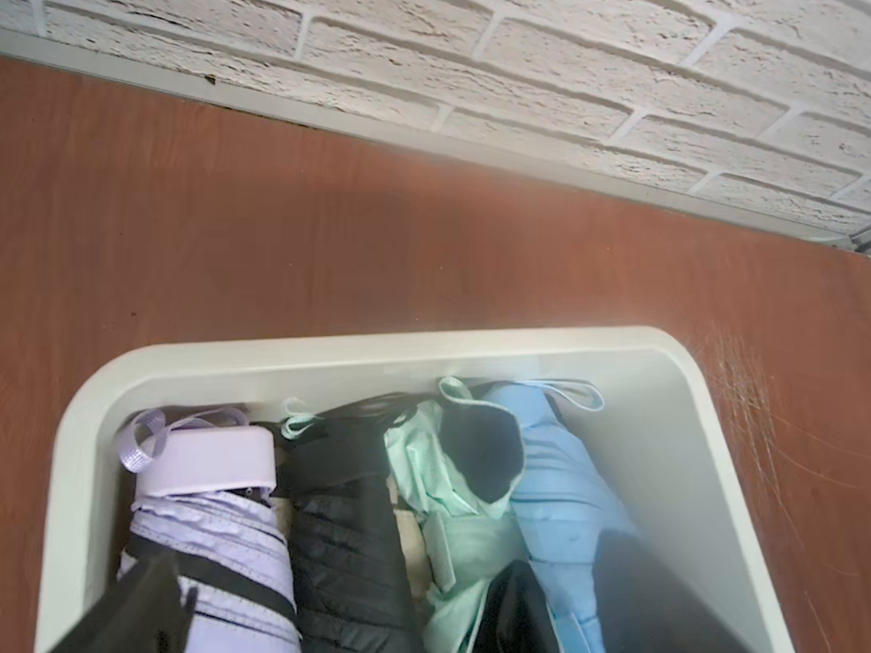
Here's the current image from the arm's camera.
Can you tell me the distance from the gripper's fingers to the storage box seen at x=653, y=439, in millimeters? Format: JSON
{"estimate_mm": 250}
